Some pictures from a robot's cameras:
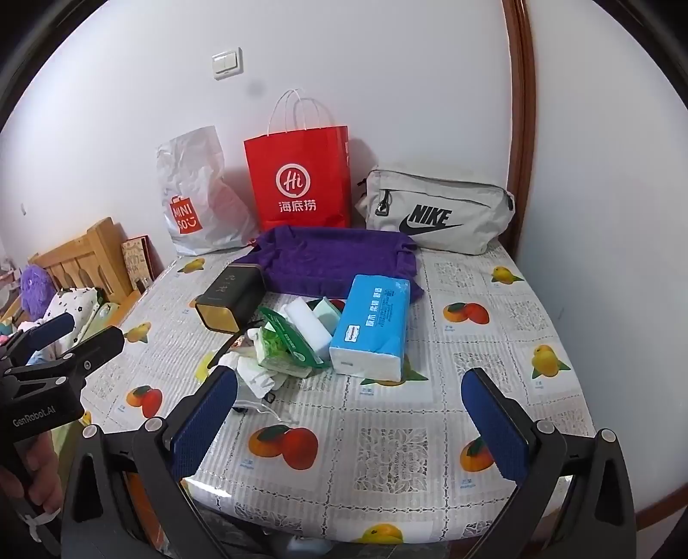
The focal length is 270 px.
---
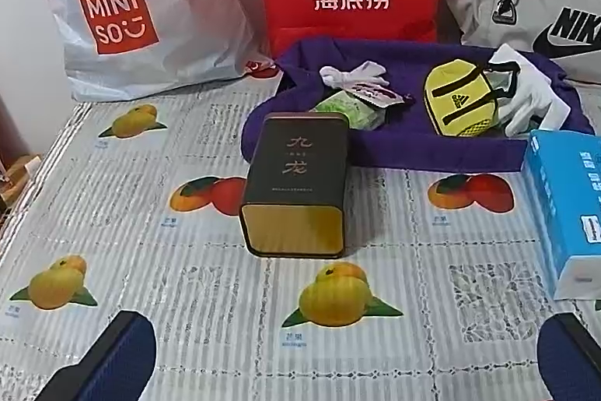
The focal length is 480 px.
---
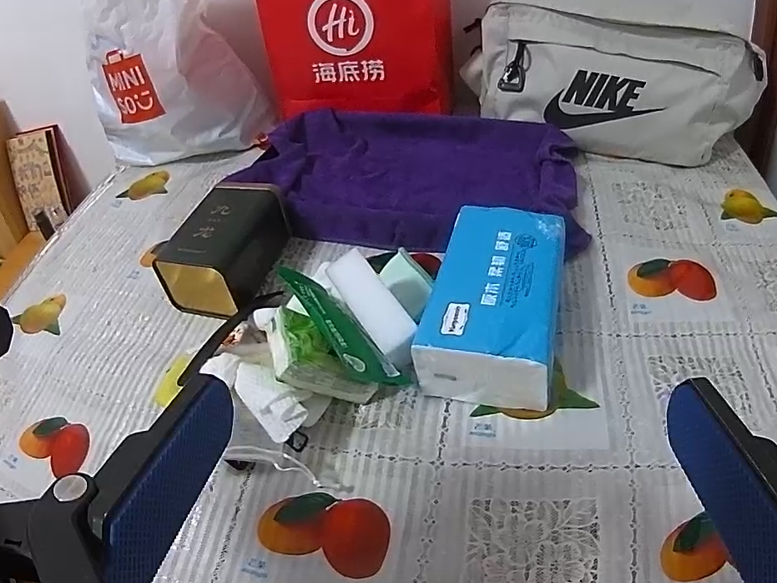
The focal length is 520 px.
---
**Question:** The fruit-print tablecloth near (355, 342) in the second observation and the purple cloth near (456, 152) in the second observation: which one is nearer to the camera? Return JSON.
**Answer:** {"answer": "fruit-print tablecloth"}

